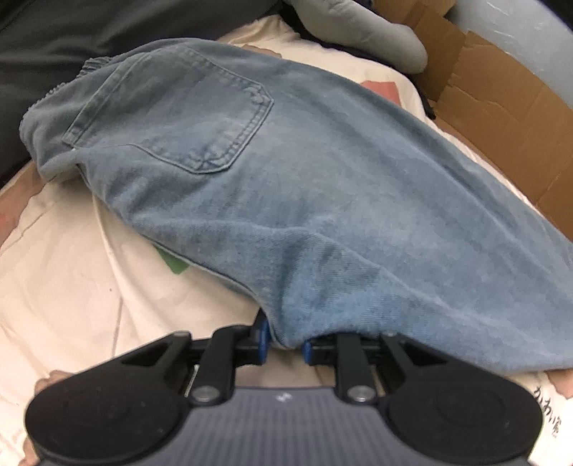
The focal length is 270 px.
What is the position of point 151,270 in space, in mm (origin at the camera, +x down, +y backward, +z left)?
(12, -154, 85)

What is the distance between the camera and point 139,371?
63 millimetres

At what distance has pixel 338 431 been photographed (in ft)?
0.154

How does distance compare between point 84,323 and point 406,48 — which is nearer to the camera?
point 84,323

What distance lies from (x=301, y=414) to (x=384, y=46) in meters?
0.410

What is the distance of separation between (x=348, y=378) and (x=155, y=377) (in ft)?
0.174

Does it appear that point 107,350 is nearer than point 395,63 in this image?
Yes

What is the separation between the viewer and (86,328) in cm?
12.3

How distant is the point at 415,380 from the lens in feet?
0.200

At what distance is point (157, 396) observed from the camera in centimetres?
5.4

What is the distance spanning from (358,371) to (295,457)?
36 millimetres

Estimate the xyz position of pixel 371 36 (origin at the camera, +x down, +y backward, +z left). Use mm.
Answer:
(-288, -256, -114)

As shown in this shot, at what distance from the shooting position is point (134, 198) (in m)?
0.135

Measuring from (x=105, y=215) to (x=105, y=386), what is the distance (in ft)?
0.458

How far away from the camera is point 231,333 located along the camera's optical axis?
9.5cm

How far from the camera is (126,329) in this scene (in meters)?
0.137

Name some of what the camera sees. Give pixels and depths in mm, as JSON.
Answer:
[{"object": "grey cushion", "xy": [358, 32], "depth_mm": 252}, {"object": "cream quilt", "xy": [64, 269], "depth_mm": 126}]

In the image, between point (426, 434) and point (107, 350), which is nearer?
point (426, 434)
